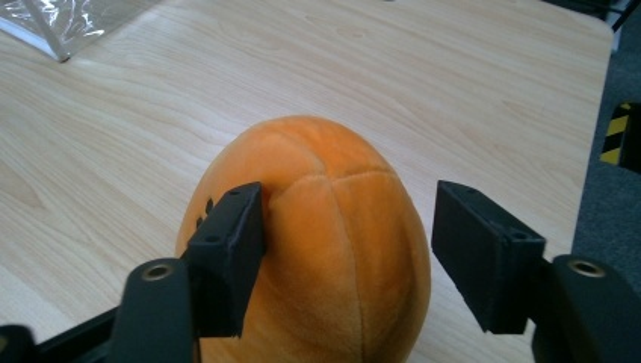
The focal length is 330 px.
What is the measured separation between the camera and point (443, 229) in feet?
0.32

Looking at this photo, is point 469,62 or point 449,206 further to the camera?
point 469,62

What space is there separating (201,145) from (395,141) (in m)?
0.16

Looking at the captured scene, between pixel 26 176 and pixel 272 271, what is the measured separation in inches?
10.00

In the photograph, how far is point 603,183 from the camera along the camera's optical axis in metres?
1.04

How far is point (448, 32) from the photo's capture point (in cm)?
35.2

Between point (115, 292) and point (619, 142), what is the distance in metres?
1.49

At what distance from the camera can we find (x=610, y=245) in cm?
93.1

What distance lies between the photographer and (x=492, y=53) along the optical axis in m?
0.34

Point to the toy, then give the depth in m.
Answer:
(318,250), 0.087 m

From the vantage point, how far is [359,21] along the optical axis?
0.35 metres

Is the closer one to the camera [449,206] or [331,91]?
[449,206]

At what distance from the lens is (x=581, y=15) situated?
0.38m

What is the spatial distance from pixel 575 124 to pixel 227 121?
30.7cm

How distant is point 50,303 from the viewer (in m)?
0.20

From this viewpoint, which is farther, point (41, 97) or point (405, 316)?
point (41, 97)

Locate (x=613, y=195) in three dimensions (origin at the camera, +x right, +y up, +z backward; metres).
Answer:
(0.913, -0.046, -1.016)

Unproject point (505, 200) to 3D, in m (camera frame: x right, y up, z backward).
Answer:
(0.142, -0.015, -0.250)
